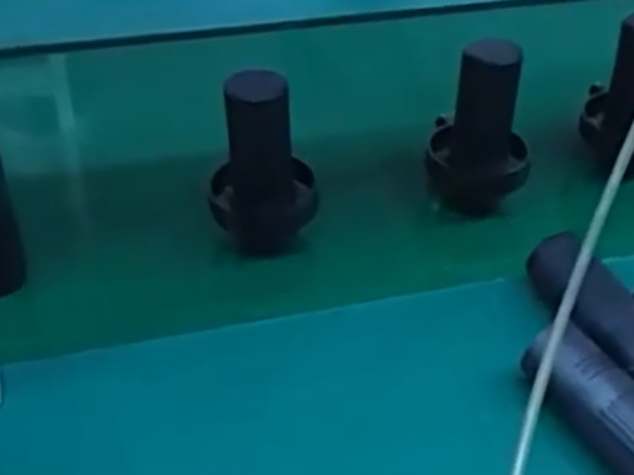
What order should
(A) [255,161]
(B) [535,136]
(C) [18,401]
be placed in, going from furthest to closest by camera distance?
(B) [535,136] → (A) [255,161] → (C) [18,401]

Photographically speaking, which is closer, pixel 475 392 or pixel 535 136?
pixel 475 392

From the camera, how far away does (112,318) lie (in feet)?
2.505

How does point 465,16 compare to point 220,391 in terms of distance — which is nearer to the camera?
point 220,391

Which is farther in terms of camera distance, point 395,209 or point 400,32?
point 400,32

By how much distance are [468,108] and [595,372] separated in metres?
0.293

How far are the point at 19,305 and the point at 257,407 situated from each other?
222mm

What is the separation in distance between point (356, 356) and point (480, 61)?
27.8 cm

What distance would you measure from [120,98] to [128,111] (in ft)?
0.085

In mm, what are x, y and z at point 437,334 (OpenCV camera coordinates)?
(100, 80, 768)

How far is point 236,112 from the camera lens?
758 millimetres

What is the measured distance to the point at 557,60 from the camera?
130.3 centimetres

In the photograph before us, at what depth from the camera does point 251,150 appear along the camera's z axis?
80.3cm

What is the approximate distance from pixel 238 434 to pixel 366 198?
0.267 meters

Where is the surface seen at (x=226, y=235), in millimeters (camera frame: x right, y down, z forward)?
(-81, -2, 824)

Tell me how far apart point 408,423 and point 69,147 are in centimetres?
77.4

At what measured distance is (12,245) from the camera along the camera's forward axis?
77.6 cm

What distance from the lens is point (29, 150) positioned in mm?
1335

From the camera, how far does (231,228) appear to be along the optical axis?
827 millimetres

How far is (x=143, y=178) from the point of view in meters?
0.884

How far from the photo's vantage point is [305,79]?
1.224m

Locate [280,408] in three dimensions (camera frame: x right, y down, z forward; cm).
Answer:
(-3.0, 13.9, 75.4)

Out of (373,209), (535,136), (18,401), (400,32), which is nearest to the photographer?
(18,401)
